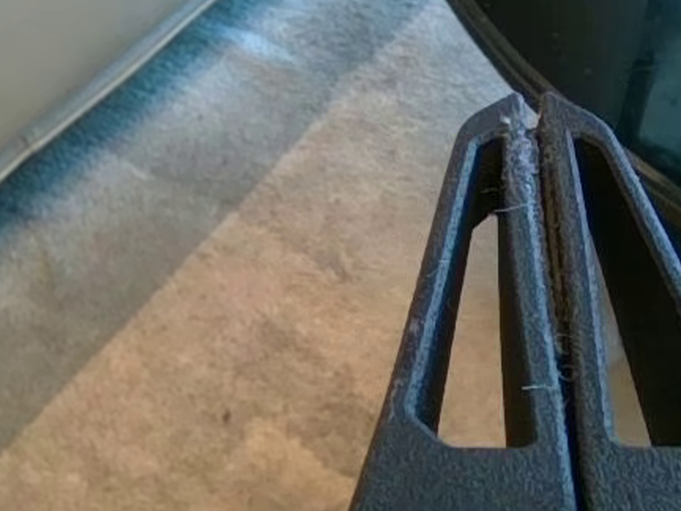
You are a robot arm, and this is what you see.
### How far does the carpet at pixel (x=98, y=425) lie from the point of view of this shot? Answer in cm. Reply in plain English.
The camera sees the carpet at pixel (x=98, y=425) at a depth of 93.1 cm.

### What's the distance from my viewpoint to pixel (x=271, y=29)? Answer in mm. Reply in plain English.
The estimated depth of pixel (x=271, y=29) from the camera is 1267 mm.

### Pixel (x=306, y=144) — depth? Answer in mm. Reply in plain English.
From the lens, pixel (x=306, y=144) is about 1140 mm away.

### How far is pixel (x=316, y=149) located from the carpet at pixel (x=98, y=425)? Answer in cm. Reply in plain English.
In the real scene, pixel (x=316, y=149) and the carpet at pixel (x=98, y=425) are separated by 37.8 cm, point to point.

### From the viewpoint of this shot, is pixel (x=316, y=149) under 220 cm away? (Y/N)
Y

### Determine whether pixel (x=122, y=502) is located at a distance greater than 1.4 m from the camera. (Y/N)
N

